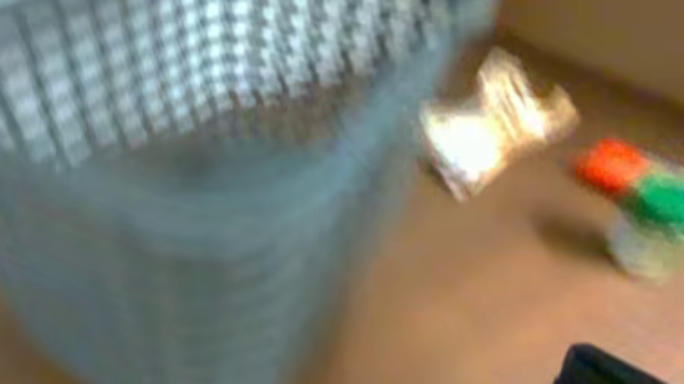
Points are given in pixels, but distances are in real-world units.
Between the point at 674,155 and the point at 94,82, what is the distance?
763 millimetres

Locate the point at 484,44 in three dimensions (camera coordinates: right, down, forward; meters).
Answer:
(0.256, -0.272, 1.110)

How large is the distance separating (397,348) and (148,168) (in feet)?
1.005

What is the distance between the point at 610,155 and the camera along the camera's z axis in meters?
0.790

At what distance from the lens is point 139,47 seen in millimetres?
524

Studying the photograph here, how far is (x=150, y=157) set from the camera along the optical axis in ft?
1.982

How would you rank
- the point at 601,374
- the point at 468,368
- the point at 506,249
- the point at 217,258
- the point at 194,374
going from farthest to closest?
the point at 506,249 → the point at 468,368 → the point at 194,374 → the point at 217,258 → the point at 601,374

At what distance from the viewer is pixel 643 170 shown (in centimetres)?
76.9

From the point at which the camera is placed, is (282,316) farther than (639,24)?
No

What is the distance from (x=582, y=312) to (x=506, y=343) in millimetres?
96

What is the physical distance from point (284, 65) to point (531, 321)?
36.4 cm

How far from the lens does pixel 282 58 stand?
0.647 meters

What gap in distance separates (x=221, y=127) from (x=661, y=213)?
1.539ft

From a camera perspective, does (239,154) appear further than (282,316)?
Yes

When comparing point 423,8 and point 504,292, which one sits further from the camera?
point 504,292

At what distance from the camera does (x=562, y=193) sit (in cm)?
75.7

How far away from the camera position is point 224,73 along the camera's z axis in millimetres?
659

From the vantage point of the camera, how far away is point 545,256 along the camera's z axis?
0.661m

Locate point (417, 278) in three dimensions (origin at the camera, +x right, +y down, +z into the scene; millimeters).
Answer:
(74, 87, 611)

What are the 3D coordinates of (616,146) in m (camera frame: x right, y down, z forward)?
(0.351, -0.059, 0.812)

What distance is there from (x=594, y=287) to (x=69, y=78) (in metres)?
0.542

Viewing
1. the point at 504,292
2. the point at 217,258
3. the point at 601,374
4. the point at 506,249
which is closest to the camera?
the point at 601,374

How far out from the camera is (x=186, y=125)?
25.66 inches
